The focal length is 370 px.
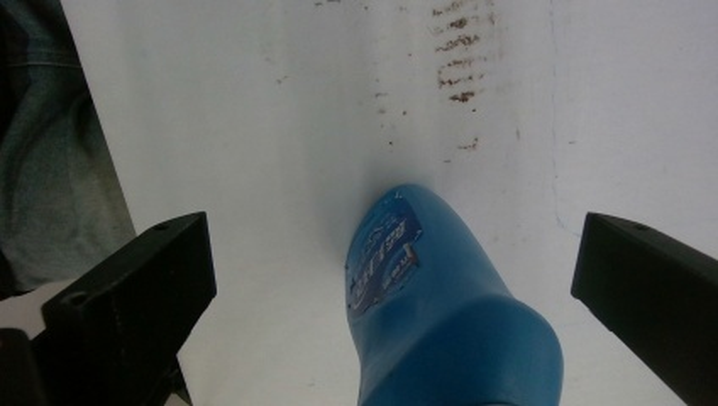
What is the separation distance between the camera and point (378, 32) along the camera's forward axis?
0.772 feet

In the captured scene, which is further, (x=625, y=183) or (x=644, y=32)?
(x=625, y=183)

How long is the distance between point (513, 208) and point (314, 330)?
17.8 centimetres

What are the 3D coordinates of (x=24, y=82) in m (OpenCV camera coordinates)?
(-0.294, -0.106, 0.322)

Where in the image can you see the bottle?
(449,323)

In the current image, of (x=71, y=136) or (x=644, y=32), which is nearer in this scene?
(x=644, y=32)

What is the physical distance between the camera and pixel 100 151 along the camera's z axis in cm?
33.6

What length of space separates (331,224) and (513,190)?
134mm

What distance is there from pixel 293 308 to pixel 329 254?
0.053m

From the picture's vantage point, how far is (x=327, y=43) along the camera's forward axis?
236 mm

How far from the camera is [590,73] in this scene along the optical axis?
9.69 inches

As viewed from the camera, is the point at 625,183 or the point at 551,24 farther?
the point at 625,183

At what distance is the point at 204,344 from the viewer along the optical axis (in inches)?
11.33

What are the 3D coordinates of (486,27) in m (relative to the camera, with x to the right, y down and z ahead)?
(0.083, -0.113, 0.237)

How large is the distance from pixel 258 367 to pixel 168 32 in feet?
0.828

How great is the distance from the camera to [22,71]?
1.055 feet

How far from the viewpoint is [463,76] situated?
244mm

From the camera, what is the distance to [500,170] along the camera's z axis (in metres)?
0.261
